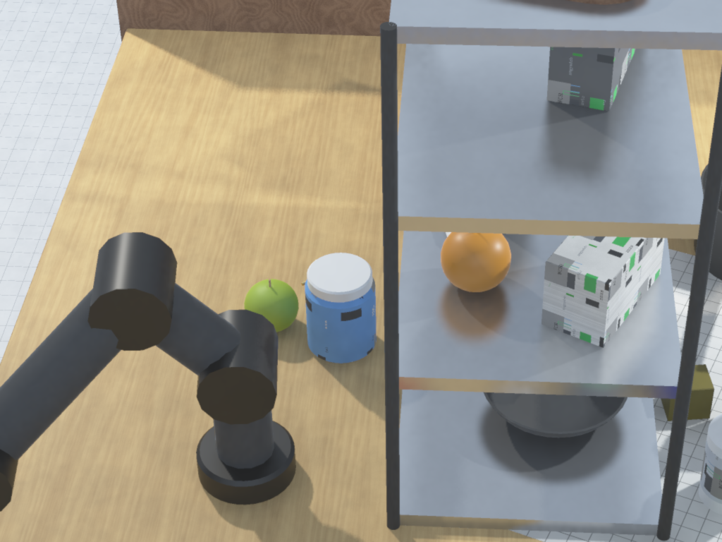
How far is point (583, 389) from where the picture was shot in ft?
5.135

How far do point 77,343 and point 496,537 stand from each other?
18.33 inches

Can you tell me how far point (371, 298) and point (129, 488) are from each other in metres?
0.338

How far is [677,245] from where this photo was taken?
204.8cm

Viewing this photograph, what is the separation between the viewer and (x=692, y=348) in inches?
59.63

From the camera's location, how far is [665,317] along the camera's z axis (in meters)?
1.630

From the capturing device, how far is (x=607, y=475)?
172.9 centimetres

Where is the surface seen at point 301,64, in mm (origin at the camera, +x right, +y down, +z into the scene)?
(-85, -295, 2384)

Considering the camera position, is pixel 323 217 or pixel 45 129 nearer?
pixel 323 217

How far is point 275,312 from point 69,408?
10.00 inches

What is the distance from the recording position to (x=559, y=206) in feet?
4.781

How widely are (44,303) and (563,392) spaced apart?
0.706 meters

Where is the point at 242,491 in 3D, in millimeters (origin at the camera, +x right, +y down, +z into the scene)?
(-122, 226, 1711)

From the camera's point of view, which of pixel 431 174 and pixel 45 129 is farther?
pixel 45 129

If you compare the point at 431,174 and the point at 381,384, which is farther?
the point at 381,384

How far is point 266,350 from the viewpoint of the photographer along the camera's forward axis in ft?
5.423

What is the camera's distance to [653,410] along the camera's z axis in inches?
70.94
